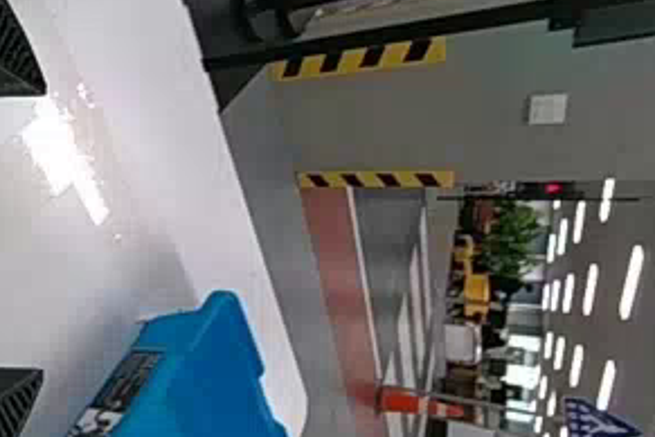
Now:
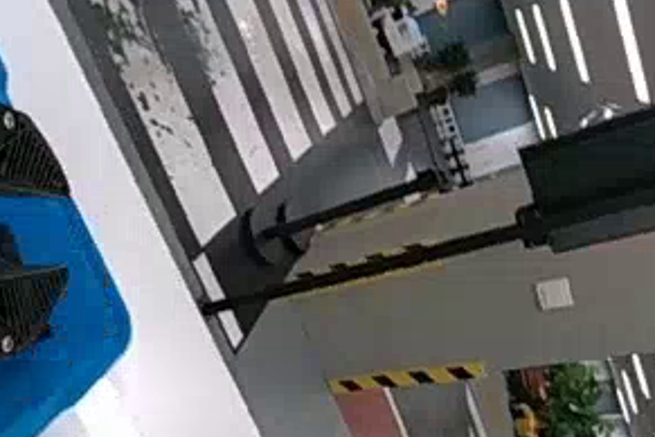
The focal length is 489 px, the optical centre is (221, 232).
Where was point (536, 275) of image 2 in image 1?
[536, 88]
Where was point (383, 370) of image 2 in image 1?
[354, 169]
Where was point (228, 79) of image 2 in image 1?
out of view
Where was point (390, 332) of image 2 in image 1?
[369, 130]
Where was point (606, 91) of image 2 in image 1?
out of view
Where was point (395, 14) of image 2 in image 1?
out of view
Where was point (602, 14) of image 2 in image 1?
out of view
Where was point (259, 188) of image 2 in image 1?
out of view
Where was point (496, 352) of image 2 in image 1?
[468, 163]
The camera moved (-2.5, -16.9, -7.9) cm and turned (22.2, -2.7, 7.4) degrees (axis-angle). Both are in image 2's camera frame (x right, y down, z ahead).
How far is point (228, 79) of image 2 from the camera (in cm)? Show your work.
Match in image 1: out of view, so can't triangulate
Depth by eye ≈ 276.5 cm
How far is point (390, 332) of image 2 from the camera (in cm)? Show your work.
Match in image 1: (369, 130)
Lens distortion: small
With the camera's turn undone = (369, 130) rotated by (-22.2, 2.7, -7.4) degrees = (391, 301)
Disparity in y = 301 − 332 = -31 px
Pixels from centre = 301 − 232 = 69 px
Depth = (focal length × move down − pixels from centre × move ahead) / disparity = (489 × (-16.9) − 69 × (-7.9)) / (-31) = (-8264.1 − (-545.1)) / (-31) = -7719 / (-31) = 249.0 cm
